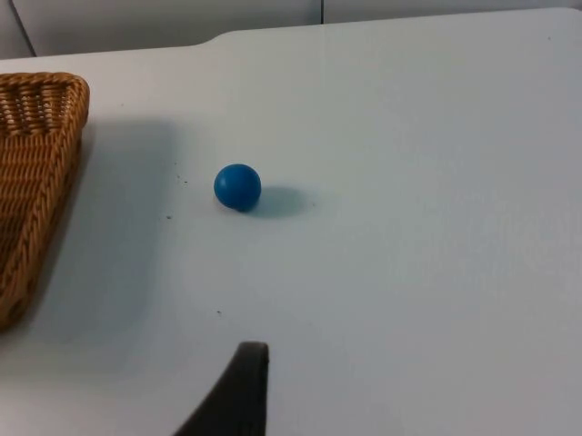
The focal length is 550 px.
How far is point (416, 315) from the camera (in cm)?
44.2
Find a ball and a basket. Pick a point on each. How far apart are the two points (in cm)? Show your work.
Ball: at (237, 187), depth ≈ 49.3 cm
Basket: at (36, 164), depth ≈ 55.4 cm
Difference in the image plane ≈ 20.6 cm
Depth difference = 55.4 - 49.3 = 6.1 cm
Straight-line distance = √(difference in the image plane² + depth difference²) = √(20.6² + 6.1²) = 21.5 cm
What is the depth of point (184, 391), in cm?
40.8
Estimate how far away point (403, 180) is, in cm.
54.2
